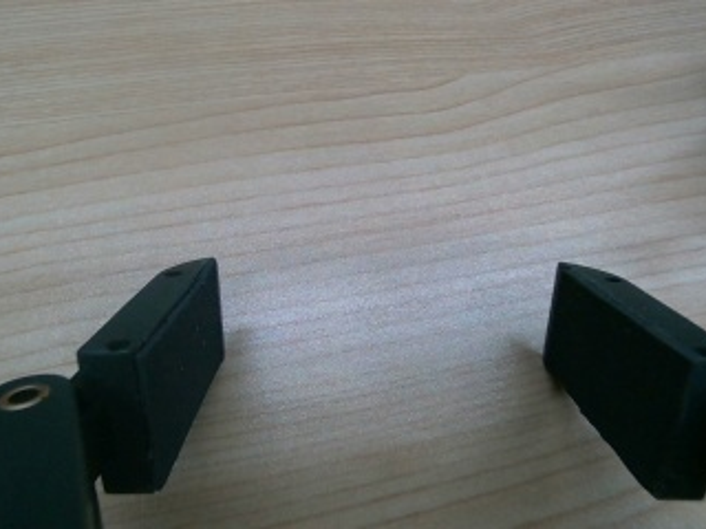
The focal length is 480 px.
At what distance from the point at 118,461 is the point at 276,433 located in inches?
1.55

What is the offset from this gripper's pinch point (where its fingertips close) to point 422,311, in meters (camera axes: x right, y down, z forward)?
(0.010, 0.004, 0.001)

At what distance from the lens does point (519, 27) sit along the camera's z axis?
0.165 meters

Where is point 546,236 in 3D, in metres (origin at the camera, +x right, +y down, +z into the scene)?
(0.050, -0.007, 0.125)

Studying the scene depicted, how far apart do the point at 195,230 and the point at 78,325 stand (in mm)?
35

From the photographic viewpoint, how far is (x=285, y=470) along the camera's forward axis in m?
0.097

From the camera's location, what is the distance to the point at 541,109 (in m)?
0.147

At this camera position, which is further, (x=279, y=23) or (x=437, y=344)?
(x=279, y=23)

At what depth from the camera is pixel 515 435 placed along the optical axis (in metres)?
0.101

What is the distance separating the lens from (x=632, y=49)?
0.161 m

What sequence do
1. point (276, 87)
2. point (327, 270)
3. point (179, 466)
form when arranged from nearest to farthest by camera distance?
point (179, 466)
point (327, 270)
point (276, 87)

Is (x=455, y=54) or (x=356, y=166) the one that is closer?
(x=356, y=166)

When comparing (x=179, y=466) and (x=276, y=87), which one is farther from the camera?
(x=276, y=87)

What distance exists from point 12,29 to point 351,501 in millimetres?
181

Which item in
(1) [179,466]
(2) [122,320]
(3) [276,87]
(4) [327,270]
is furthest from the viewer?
(3) [276,87]

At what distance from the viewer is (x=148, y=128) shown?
13.8 centimetres

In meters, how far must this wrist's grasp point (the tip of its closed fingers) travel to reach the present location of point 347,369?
0.019

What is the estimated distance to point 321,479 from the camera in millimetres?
96

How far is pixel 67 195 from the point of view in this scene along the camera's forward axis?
126 millimetres

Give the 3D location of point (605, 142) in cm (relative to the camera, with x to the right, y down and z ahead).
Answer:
(7.4, -3.6, 14.1)

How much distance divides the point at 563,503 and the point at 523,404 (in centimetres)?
2.0

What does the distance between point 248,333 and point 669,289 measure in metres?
0.103

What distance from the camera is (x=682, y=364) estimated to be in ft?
0.205

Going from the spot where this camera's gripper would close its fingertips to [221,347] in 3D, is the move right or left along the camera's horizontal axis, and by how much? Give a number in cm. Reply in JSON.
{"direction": "left", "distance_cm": 3.5}

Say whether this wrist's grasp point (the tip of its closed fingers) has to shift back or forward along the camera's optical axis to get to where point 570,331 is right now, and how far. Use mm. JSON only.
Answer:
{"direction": "back", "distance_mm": 28}

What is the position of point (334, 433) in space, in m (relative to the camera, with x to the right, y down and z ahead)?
(-0.004, 0.036, 0.101)
